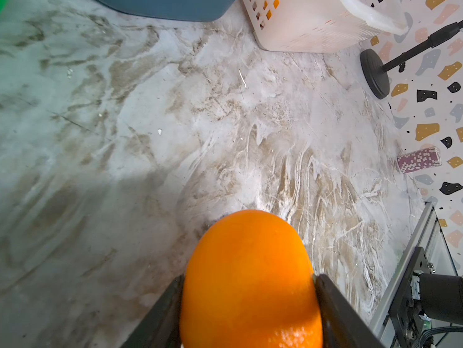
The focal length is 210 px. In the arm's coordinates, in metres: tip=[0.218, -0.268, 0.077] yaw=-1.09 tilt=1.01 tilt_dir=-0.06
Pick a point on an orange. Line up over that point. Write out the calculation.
Orange: at (248, 301)
Spot straight below the gripper: (248, 287)
Error right in the picture: about -0.010 m
Error up in the picture: about -0.003 m
Picture right, in the arm's axes = (cos(yaw), sin(yaw)) = (cos(-1.09), sin(-1.09)) = (0.462, -0.887)
Picture up, in the arm's axes = (-sin(yaw), cos(yaw)) = (0.887, 0.462)
Move = error right * picture right + error up * picture up = -0.010 * (0.462, -0.887) + (-0.003) * (0.887, 0.462) = (-0.007, 0.007) m
Goal = tip + move = (0.218, -0.268) + (-0.007, 0.007) = (0.211, -0.261) m
Distance to move = sqrt((-0.007)^2 + 0.007^2) = 0.010 m
Lined up to begin with (within 0.02 m)? 0.010 < 0.02, so yes
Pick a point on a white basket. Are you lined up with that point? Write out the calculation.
White basket: at (306, 12)
Spot straight below the gripper: (248, 287)
Error right in the picture: about 0.059 m
Error up in the picture: about 0.202 m
Picture right, in the arm's axes = (cos(yaw), sin(yaw)) = (cos(-1.09), sin(-1.09)) = (0.462, -0.887)
Picture up, in the arm's axes = (-sin(yaw), cos(yaw)) = (0.887, 0.462)
Move = error right * picture right + error up * picture up = 0.059 * (0.462, -0.887) + 0.202 * (0.887, 0.462) = (0.206, 0.041) m
Goal = tip + move = (0.218, -0.268) + (0.206, 0.041) = (0.424, -0.227) m
Distance to move = sqrt(0.206^2 + 0.041^2) = 0.210 m
Lined up (within 0.02 m)? 0.210 >= 0.02, so no
